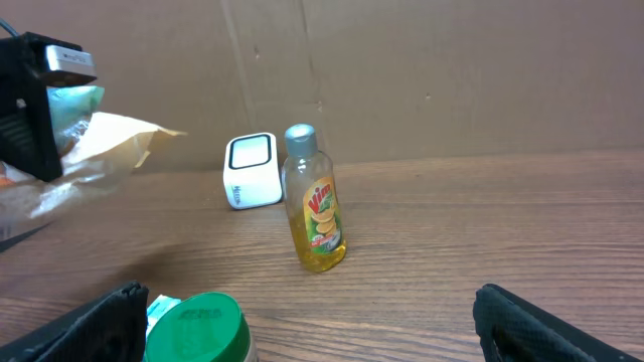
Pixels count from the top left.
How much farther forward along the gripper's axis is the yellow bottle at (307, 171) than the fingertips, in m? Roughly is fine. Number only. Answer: 0.23
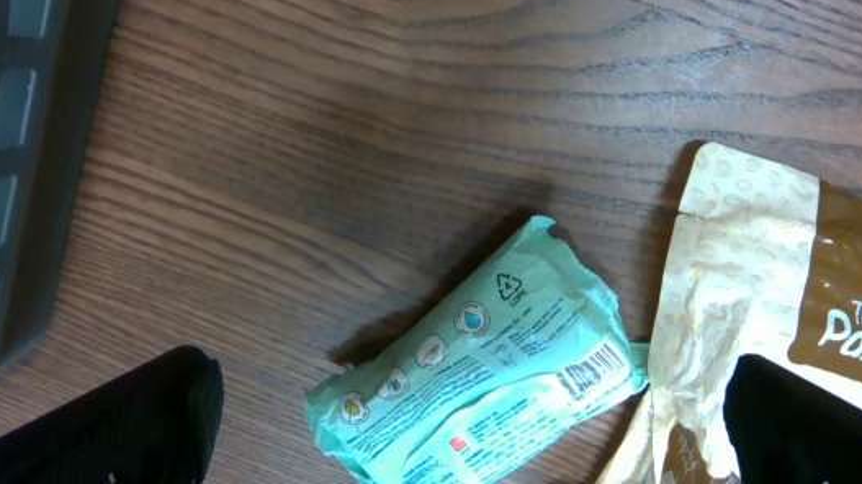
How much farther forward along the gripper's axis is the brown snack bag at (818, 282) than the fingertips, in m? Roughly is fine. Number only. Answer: 0.07
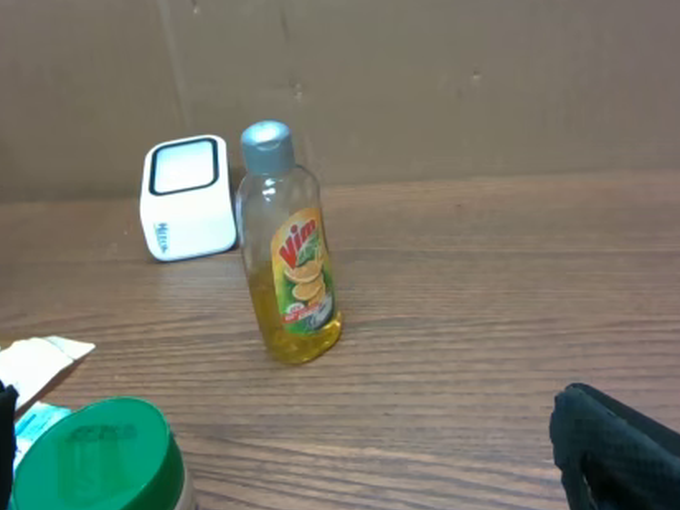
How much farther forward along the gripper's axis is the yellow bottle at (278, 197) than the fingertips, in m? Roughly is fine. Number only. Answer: 0.23
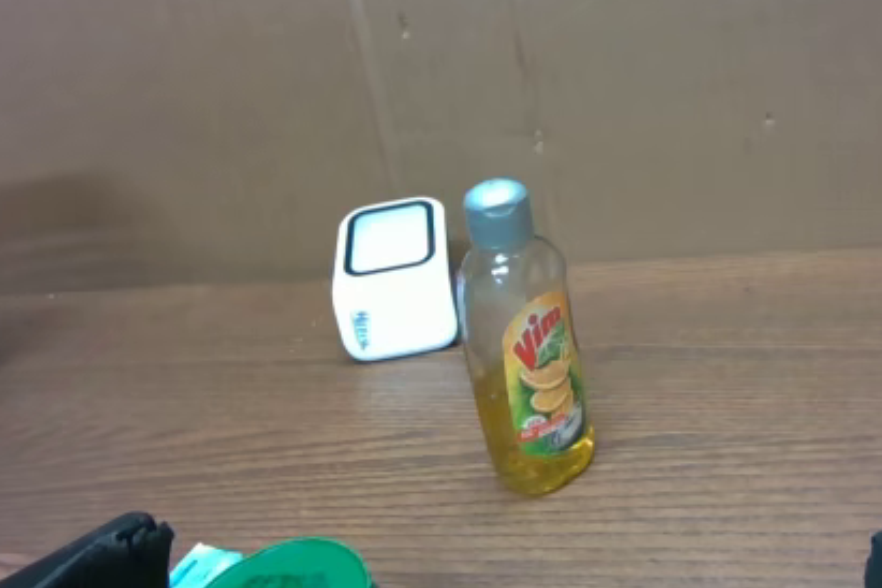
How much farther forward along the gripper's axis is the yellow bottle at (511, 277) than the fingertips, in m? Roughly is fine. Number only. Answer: 0.23
